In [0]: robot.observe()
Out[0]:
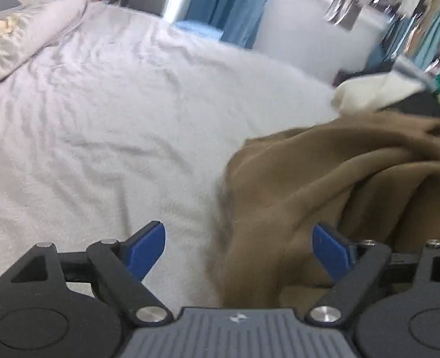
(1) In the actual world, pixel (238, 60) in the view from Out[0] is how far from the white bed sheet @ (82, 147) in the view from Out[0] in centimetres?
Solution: 65.1 cm
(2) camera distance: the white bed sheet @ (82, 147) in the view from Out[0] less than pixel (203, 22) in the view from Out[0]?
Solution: Yes
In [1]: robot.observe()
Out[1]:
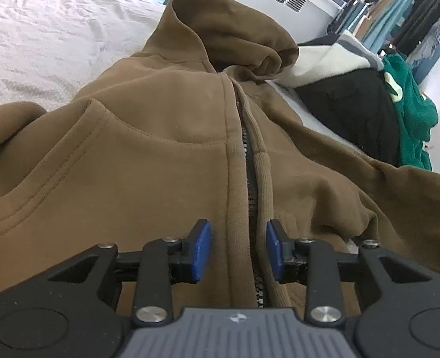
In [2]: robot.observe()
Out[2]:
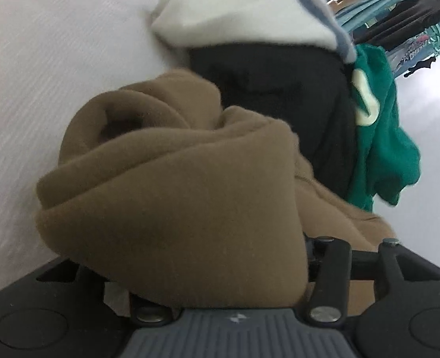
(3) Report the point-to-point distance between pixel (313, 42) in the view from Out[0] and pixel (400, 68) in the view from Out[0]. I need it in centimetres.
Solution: 182.3 cm
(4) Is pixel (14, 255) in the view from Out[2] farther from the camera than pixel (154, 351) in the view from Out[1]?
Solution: Yes
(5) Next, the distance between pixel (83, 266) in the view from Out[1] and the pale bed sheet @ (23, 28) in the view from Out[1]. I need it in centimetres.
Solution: 52.2 cm
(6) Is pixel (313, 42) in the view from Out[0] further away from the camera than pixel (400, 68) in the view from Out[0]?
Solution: Yes
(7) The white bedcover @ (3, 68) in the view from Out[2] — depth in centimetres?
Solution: 17.4 cm
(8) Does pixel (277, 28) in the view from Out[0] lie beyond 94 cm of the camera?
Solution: Yes
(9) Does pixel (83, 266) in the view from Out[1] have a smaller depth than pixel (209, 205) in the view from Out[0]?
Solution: Yes
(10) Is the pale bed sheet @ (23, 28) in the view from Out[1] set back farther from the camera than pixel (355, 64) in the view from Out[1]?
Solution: No
